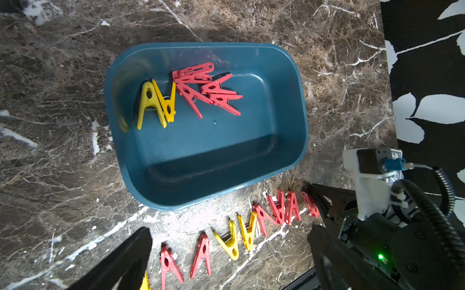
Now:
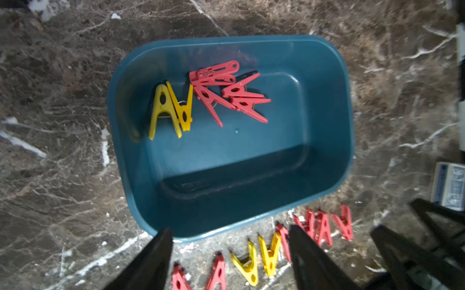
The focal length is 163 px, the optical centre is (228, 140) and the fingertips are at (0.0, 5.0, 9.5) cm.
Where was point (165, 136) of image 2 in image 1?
[151, 126]
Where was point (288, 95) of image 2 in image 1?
[257, 92]
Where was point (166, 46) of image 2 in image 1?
[153, 48]
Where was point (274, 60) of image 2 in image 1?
[243, 63]
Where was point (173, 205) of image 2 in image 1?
[161, 188]
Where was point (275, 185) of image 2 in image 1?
[249, 167]
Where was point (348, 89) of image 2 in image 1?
[302, 88]
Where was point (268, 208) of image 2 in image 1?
[242, 181]
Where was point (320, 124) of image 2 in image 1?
[283, 116]
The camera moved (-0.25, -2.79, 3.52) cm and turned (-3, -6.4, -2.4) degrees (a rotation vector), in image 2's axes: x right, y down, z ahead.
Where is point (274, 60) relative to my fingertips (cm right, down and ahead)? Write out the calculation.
In image 1: (243, 63)
Lens distortion: small
Without the rotation = (243, 63) rotated by (3, 6.4, 2.4) degrees = (266, 52)
Parallax in x = 266 - 274 = -8 px, too small to triangulate
Estimated depth ≈ 20.1 cm
Right of the camera ≈ 5.7 cm
Down from the camera ≈ -9.3 cm
Offset = (right, down, depth) - fingertips = (5.7, -9.3, 20.1) - (0.0, 5.0, 9.5) = (5.7, -14.3, 10.6) cm
Between the fingers? no
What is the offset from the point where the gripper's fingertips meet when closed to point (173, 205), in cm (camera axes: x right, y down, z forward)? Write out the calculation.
In image 1: (161, 188)
Lens distortion: small
Without the rotation = (161, 188) rotated by (3, 6.4, 2.4) degrees = (181, 175)
Parallax in y = 175 - 205 = -30 px
Pixels from centre = 175 - 140 = 35 px
Depth = (focal length × move down - pixels from centre × move ahead) / parallax = (163 × (-2.79) - 35 × 3.52) / (-30) = (-454.77 - 123.2) / (-30) = -577.97 / (-30) = 19.3 cm
Right of the camera ≈ -6.5 cm
Down from the camera ≈ 7.2 cm
Offset = (right, down, depth) - fingertips = (-6.5, 7.2, 19.3) - (0.0, 5.0, 9.5) = (-6.5, 2.2, 9.8) cm
Between the fingers? no
